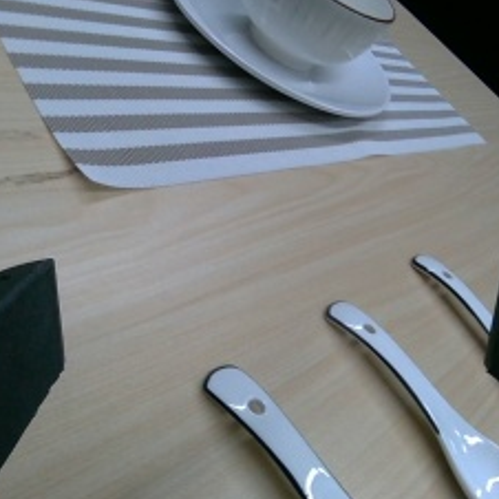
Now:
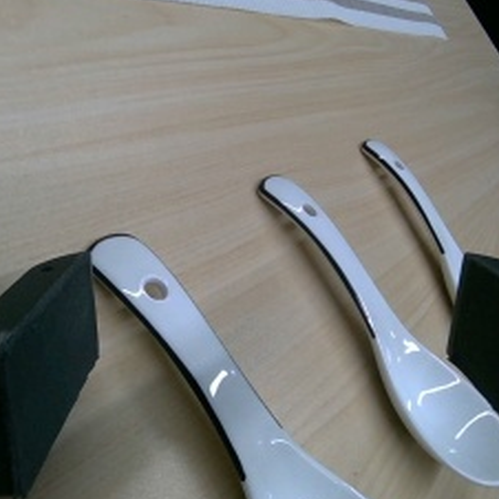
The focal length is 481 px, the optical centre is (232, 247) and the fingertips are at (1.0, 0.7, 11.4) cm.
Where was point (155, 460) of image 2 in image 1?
out of view
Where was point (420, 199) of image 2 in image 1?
[470, 303]
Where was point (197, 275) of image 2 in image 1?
[284, 391]
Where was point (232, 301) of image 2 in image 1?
[314, 410]
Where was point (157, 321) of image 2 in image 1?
[261, 431]
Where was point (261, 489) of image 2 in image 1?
out of view
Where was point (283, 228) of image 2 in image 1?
[350, 345]
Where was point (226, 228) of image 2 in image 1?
[303, 351]
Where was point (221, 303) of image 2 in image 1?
[305, 412]
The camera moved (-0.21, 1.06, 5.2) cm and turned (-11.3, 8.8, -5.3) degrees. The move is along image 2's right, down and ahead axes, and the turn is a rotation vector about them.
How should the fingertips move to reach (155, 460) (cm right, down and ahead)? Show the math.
Same point in image 1: out of view, so can't triangulate
Depth by eye ~ 11.6 cm
Right of the camera = (x - centre x) * depth / focal length = (155 - 232) * 11.6 / 481 = -1.9 cm
Down from the camera = (y - centre y) * depth / focal length = (460 - 247) * 11.6 / 481 = 5.1 cm
Offset = (right, down, depth) - fingertips = (-1.9, 5.1, 11.6) - (1.0, 0.7, 11.4) = (-2.9, 4.4, 0.2) cm
Is that point where the fingertips would close? no
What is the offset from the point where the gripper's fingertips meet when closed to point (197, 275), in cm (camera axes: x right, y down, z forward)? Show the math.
Same point in image 1: (284, 391)
Lens distortion: small, but there's too little parallax to triangulate reliably
Depth by eye ~ 14.7 cm
Right of the camera = (x - centre x) * depth / focal length = (197 - 232) * 14.7 / 481 = -1.1 cm
Down from the camera = (y - centre y) * depth / focal length = (275 - 247) * 14.7 / 481 = 0.9 cm
Offset = (right, down, depth) - fingertips = (-1.1, 0.9, 14.7) - (1.0, 0.7, 11.4) = (-2.1, 0.2, 3.3) cm
Is that point where the fingertips would close? no
